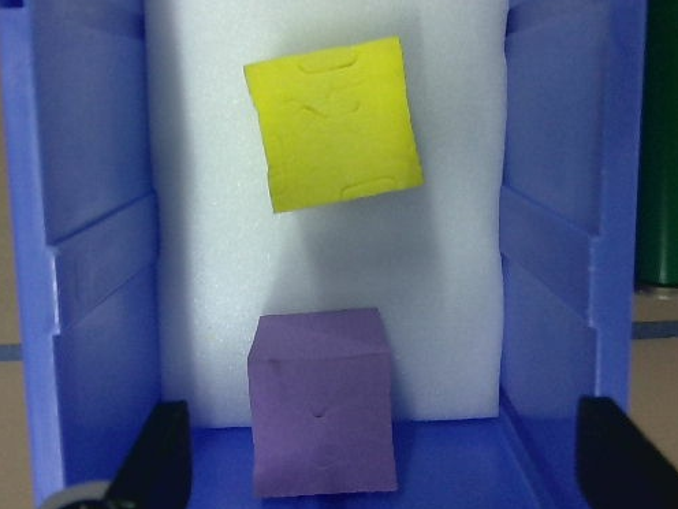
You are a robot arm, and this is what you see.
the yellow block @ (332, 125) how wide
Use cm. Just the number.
5.7
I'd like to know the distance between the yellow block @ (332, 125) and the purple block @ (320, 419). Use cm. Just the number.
12.0
